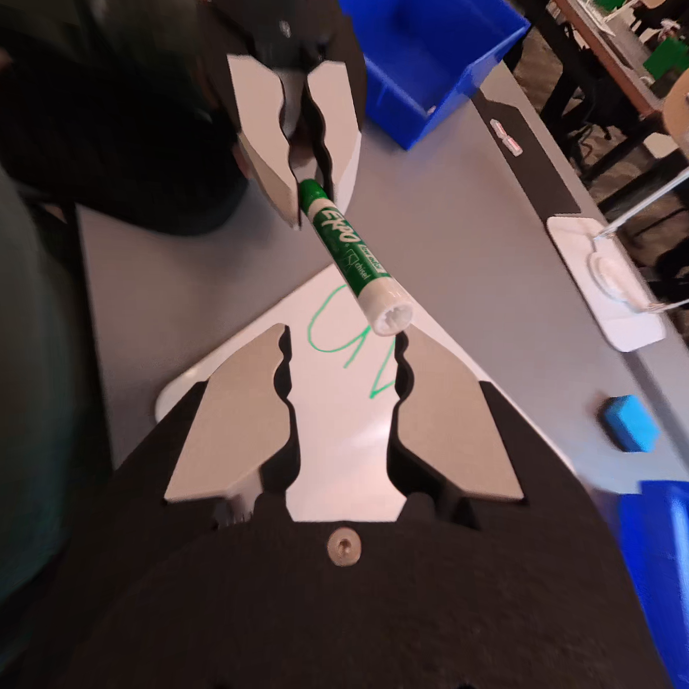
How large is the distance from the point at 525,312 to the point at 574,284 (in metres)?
0.136

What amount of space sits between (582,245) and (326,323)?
46.5cm

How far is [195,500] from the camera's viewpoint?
0.061 m

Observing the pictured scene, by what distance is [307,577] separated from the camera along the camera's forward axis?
0.150 feet

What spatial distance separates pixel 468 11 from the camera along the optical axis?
1.451 ft

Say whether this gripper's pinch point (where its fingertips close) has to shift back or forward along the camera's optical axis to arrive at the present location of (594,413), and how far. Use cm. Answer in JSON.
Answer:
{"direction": "forward", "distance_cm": 19.3}

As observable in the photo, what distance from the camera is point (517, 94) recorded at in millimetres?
586

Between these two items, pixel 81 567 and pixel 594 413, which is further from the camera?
pixel 594 413

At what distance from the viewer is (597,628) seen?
0.044 metres

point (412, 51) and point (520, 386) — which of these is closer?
point (520, 386)

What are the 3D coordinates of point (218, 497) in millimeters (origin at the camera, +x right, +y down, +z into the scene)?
(-27, 32, 61)

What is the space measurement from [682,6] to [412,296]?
2538mm

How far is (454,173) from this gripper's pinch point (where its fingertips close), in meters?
0.380

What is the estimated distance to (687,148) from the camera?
32.9 cm

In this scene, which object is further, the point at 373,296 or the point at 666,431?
the point at 666,431

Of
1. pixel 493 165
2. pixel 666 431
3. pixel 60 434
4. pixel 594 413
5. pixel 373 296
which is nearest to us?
pixel 373 296

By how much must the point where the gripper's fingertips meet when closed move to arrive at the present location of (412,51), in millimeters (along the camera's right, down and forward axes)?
(114, -478, 335)

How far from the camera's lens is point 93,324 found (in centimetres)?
19.6

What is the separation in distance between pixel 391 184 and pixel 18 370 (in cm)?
36.1

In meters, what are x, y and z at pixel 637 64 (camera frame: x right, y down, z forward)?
(1.357, -1.297, 1.337)

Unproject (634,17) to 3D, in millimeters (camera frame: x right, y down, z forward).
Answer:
(1668, -1883, 1662)

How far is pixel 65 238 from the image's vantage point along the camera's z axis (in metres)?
0.205

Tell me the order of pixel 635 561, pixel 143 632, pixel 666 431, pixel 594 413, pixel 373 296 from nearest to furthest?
pixel 143 632 < pixel 373 296 < pixel 635 561 < pixel 594 413 < pixel 666 431

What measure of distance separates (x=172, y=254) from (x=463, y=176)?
1.289 ft

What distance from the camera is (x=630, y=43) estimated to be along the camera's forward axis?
56.74 inches

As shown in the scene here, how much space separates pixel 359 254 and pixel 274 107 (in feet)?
0.358

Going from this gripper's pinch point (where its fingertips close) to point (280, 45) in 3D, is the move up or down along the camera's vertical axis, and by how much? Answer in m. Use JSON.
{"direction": "up", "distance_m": 0.162}
